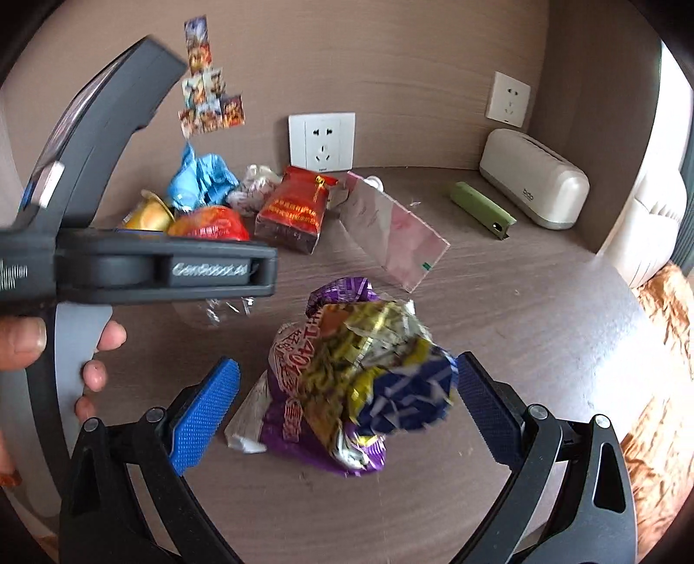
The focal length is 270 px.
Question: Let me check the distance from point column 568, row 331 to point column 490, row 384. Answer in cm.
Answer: Estimated: 18.2 centimetres.

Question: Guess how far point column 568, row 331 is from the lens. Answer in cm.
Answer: Close to 17.9 centimetres.

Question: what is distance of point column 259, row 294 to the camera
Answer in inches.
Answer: 3.9 inches from the camera.

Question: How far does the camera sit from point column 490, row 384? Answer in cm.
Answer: Depth: 8.0 centimetres.

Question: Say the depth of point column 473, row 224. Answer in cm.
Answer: The camera is 27.6 centimetres from point column 473, row 224.

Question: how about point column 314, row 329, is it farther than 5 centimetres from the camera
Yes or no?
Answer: Yes.

